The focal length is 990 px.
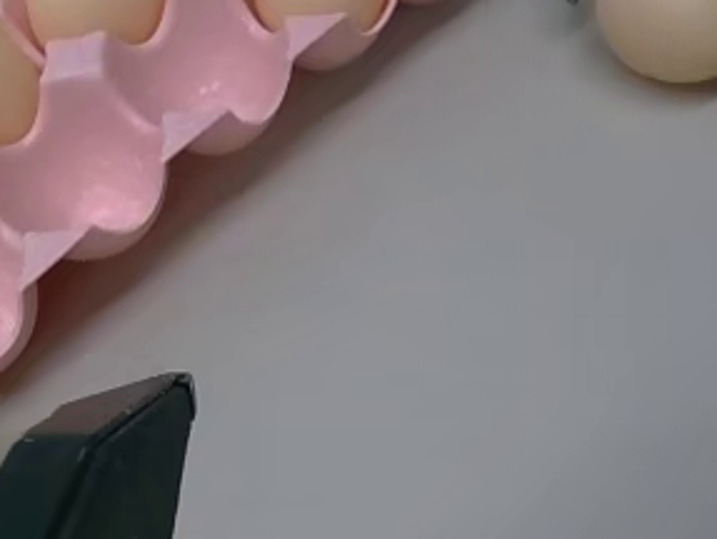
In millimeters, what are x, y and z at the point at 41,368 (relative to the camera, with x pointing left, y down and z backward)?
(77, 24, -243)

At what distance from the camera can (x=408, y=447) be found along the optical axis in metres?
0.213

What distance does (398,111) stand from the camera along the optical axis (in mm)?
284

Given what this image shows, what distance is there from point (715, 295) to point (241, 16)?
0.145 meters

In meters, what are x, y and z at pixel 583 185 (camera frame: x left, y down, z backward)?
(-0.059, -0.021, -0.257)

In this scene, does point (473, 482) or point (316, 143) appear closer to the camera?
point (473, 482)

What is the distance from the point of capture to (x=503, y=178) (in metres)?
0.262

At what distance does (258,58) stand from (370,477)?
0.123 meters

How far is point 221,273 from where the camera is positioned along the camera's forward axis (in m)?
0.255

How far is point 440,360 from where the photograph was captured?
0.746 ft

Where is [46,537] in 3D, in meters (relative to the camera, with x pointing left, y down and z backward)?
(0.021, 0.018, -0.066)

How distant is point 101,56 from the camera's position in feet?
0.845

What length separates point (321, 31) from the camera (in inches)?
10.31

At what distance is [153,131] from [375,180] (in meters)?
0.059

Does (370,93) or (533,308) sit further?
(370,93)

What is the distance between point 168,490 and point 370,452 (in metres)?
0.125

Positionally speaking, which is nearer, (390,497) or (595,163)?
(390,497)

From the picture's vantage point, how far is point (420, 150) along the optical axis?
273mm

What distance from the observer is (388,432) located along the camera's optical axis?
21.7 centimetres

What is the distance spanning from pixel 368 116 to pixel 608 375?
108 mm

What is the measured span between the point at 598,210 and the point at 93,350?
13.1 centimetres
